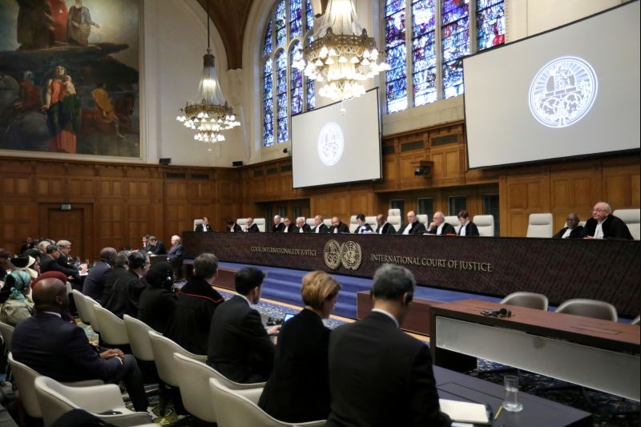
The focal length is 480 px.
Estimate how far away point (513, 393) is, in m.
2.027
